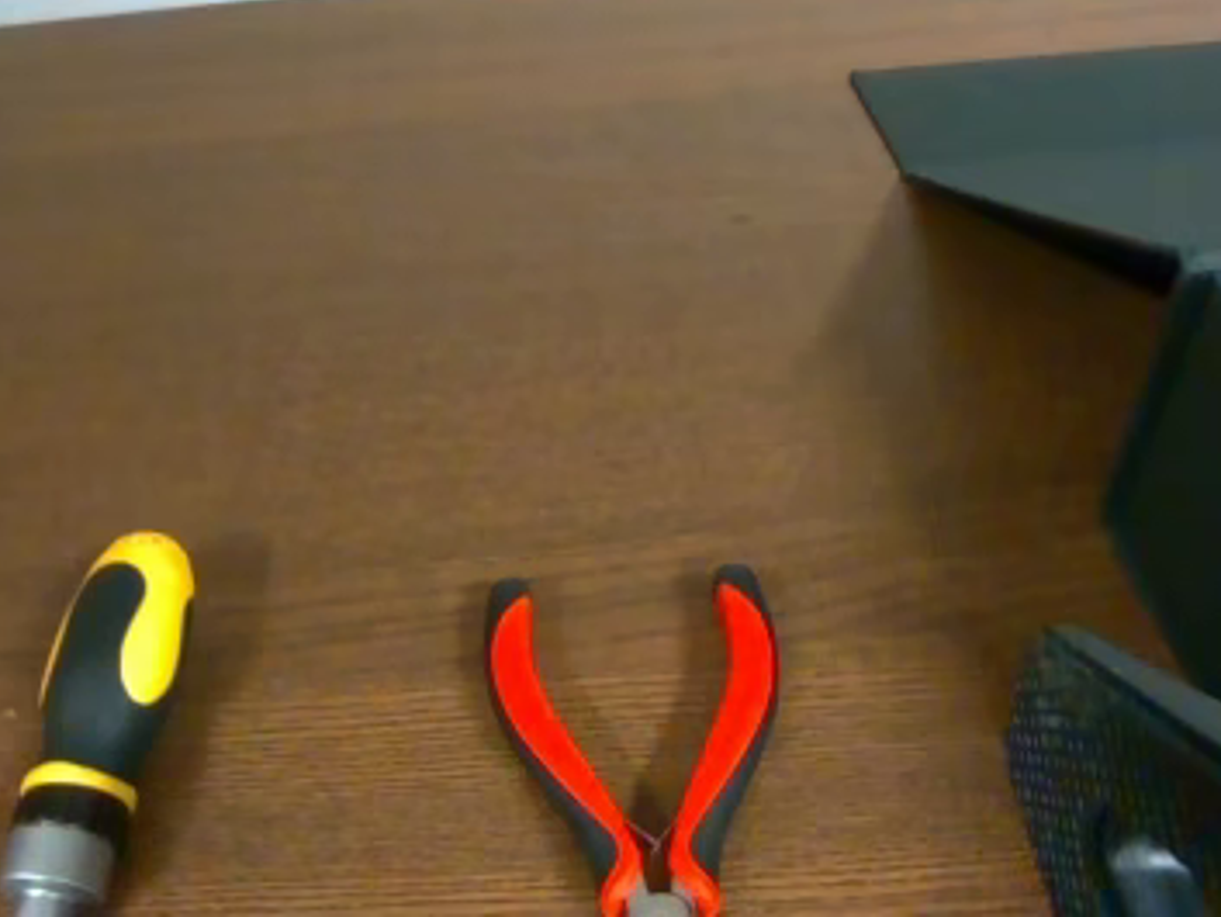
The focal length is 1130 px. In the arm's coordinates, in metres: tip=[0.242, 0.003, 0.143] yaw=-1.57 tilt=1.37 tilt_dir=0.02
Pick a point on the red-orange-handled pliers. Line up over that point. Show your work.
Red-orange-handled pliers: at (696, 835)
Where the gripper would land: below the picture
Gap right in the picture ≈ 0.031 m
Gap up in the picture ≈ 0.058 m
Picture right, in the arm's axes = (cos(yaw), sin(yaw)) = (cos(-1.57), sin(-1.57)) = (0.001, -1.000)
Picture up, in the arm's axes = (-sin(yaw), cos(yaw)) = (1.000, 0.001)
Move = gap right × picture right + gap up × picture up = 0.031 × (0.001, -1.000) + 0.058 × (1.000, 0.001) = (0.058, -0.031) m
Goal = tip + move = (0.242, 0.003) + (0.058, -0.031) = (0.300, -0.028) m
Distance to move = √(0.058² + (-0.031)²) = 0.066 m
Already lined up (within 0.02 m)? 0.066 ≥ 0.02, so no
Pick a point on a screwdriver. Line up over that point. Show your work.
Screwdriver: at (119, 641)
Where the gripper would land: below the picture
Gap right in the picture ≈ -0.094 m
Gap up in the picture ≈ 0.098 m
Picture right, in the arm's axes = (cos(yaw), sin(yaw)) = (cos(-1.57), sin(-1.57)) = (0.001, -1.000)
Picture up, in the arm's axes = (-sin(yaw), cos(yaw)) = (1.000, 0.001)
Move = gap right × picture right + gap up × picture up = -0.094 × (0.001, -1.000) + 0.098 × (1.000, 0.001) = (0.098, 0.094) m
Goal = tip + move = (0.242, 0.003) + (0.098, 0.094) = (0.340, 0.097) m
Distance to move = √(0.098² + 0.094²) = 0.136 m
Already lined up (within 0.02 m)? 0.136 ≥ 0.02, so no
